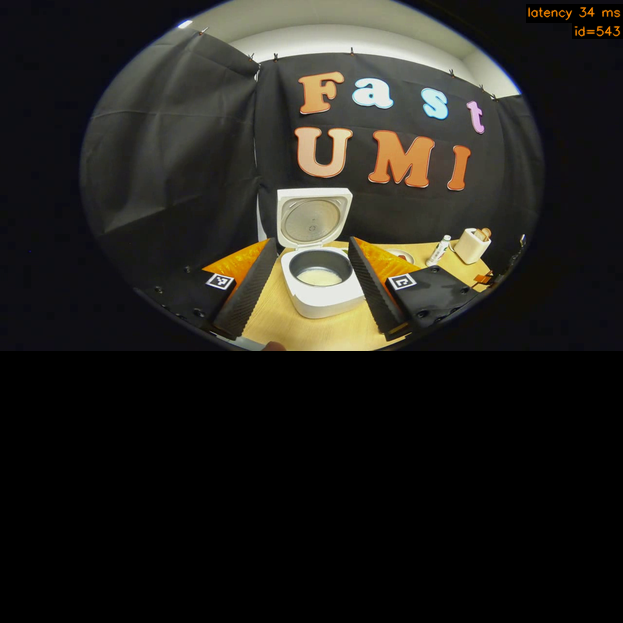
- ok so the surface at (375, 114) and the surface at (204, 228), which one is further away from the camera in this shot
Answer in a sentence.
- The farther one is the surface at (375, 114).
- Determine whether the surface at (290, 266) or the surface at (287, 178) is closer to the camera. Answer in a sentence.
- The surface at (290, 266) is closer to the camera.
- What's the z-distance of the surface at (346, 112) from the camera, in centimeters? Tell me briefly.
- Looks like 80.7 cm.
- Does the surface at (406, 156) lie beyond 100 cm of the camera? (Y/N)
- N
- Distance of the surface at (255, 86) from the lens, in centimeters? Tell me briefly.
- Looks like 95.1 cm.
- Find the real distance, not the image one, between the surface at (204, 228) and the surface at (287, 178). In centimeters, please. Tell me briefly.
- Around 61.7 cm.
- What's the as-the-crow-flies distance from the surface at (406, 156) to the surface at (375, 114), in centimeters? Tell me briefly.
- Around 30.8 cm, point to point.
